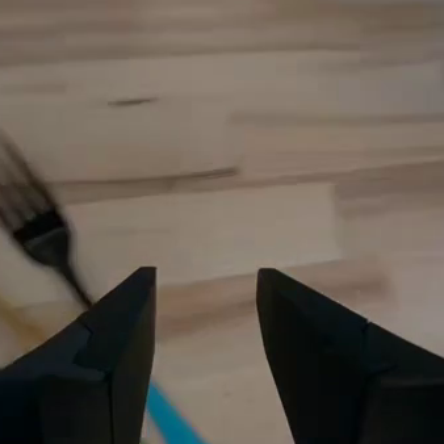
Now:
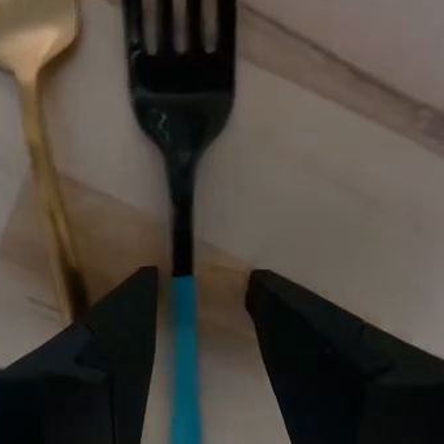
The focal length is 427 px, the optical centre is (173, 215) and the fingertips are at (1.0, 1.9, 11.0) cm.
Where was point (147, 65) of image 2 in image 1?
[19, 233]
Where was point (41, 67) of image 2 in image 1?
out of view
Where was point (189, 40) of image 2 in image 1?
[33, 211]
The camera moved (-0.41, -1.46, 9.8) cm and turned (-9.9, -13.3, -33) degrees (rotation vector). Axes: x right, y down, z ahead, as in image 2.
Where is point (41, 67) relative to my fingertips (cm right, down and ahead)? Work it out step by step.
In image 1: out of view, so can't triangulate
Estimated depth ≈ 9.7 cm
Right of the camera = (x - centre x) * depth / focal length = (41 - 173) * 9.7 / 427 = -3.0 cm
Down from the camera = (y - centre y) * depth / focal length = (67 - 215) * 9.7 / 427 = -3.4 cm
From the fingertips = (right, down, depth) - fingertips = (-3.0, -3.4, 9.7) - (1.0, 1.9, 11.0) = (-4.0, -5.3, -1.3) cm
Between the fingers? no
